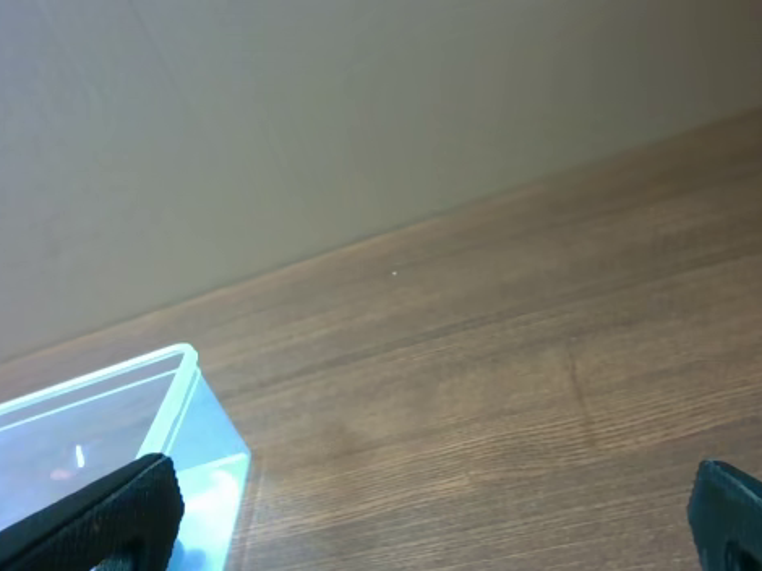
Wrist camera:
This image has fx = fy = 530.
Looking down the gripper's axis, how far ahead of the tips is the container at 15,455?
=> The approach-axis offset between the TCP and the container at 15,455 is 8.3 inches.
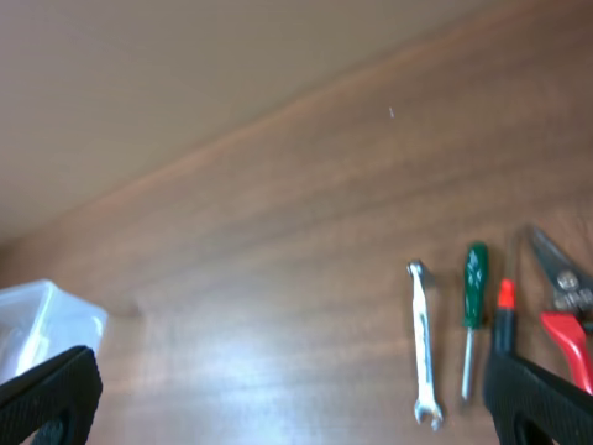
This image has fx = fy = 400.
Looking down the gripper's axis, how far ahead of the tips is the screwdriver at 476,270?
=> The approach-axis offset between the TCP and the screwdriver at 476,270 is 8.3 inches.
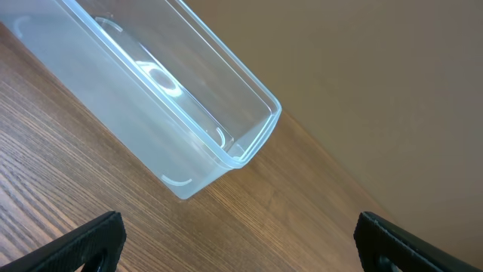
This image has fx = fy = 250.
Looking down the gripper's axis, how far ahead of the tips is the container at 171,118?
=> The approach-axis offset between the TCP and the container at 171,118 is 5.0 inches.
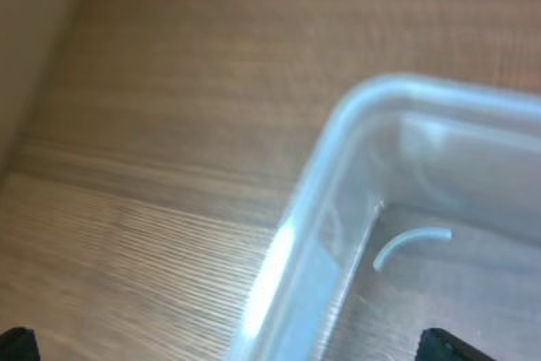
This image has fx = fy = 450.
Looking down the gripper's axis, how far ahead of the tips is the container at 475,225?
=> The approach-axis offset between the TCP and the container at 475,225 is 4.4 inches.
